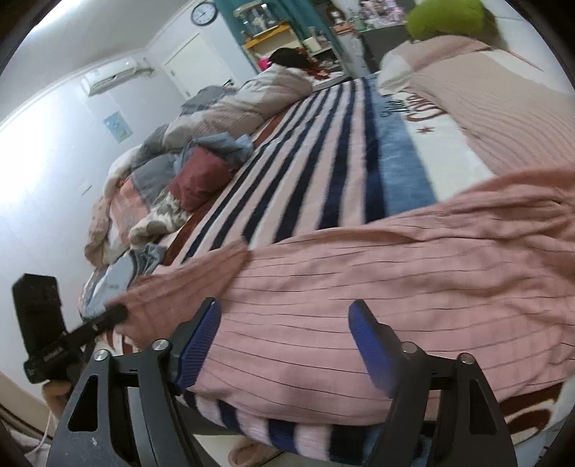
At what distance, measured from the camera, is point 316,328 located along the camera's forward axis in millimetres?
167

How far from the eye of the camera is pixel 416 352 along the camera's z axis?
6.4 centimetres

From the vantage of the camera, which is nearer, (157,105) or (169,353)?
(169,353)

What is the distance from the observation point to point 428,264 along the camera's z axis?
0.142 metres

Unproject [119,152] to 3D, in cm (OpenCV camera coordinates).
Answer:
(-195.3, -110.0, 193.5)

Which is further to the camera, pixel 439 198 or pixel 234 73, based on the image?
pixel 234 73

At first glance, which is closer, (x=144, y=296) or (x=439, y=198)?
(x=144, y=296)

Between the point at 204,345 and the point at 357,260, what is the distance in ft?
0.490

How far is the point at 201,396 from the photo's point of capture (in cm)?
19.7

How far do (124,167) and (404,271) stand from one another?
998 millimetres

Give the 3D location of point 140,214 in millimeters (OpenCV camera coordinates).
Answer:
(-510, -104, 668)

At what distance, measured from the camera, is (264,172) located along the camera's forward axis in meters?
0.518

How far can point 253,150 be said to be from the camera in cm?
70.8

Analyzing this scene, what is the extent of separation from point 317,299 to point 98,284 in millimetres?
860

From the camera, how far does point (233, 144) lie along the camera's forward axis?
1.958 feet

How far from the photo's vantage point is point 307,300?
7.98 inches

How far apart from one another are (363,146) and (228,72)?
318.8cm

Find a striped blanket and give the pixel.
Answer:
(323, 144)

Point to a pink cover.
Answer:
[503, 108]
